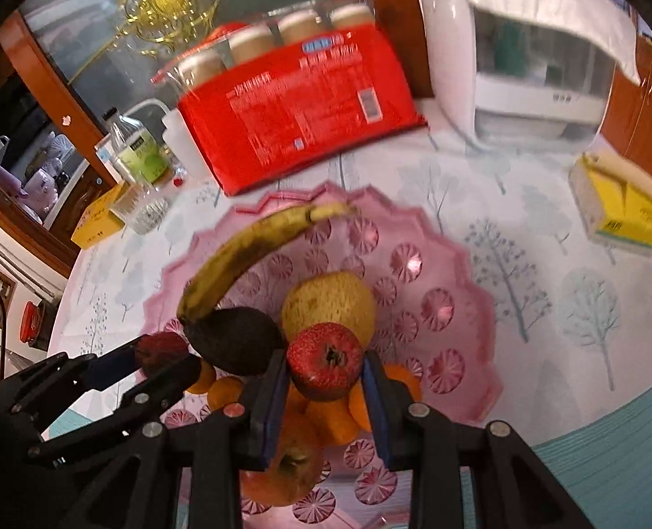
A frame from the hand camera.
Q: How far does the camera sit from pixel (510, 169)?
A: 274 millimetres
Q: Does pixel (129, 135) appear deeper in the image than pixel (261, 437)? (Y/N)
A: Y
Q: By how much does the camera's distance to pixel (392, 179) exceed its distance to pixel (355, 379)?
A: 201 millimetres
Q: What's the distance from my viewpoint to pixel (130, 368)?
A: 126 millimetres
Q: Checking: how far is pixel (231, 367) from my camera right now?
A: 185 millimetres
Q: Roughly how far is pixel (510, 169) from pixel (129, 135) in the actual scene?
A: 597 millimetres
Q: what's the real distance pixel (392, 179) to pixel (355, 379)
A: 257 millimetres
